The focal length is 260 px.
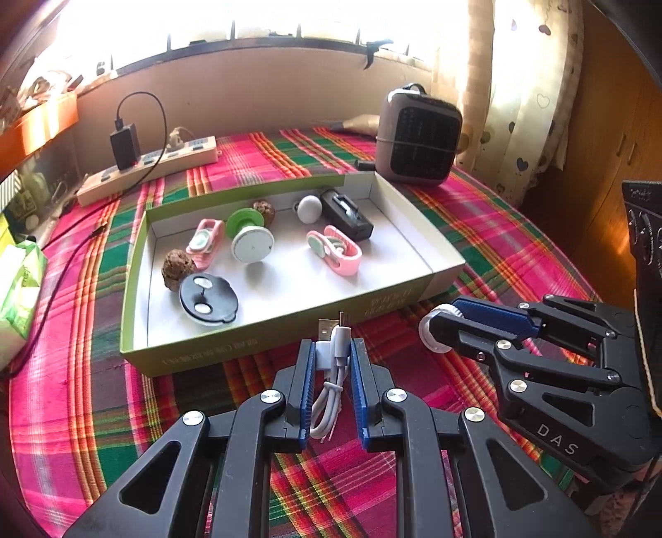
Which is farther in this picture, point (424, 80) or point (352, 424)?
point (424, 80)

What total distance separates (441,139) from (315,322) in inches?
11.36

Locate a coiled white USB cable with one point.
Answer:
(333, 363)

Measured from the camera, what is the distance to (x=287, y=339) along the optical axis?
0.148 m

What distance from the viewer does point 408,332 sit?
6.77 inches

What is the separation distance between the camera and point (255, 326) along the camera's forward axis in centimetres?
12.5

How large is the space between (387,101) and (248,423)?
0.339m

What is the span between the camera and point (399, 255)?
0.728 feet

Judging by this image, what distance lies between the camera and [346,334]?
4.58 inches

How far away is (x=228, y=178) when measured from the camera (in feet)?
0.929

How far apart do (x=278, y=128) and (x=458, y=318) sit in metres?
0.540

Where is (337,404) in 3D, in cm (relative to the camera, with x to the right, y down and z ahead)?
(0.3, 5.7, 10.8)

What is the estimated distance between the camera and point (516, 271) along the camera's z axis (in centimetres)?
23.7

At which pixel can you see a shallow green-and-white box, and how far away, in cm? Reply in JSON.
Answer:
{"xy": [136, 327], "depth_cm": 12.6}

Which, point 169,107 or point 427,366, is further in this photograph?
point 169,107

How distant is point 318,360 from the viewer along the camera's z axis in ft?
0.374

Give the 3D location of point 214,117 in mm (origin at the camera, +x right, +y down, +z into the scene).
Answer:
(-241, -342, 411)

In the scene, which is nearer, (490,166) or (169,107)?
(169,107)

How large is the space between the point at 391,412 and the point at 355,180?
0.234 meters
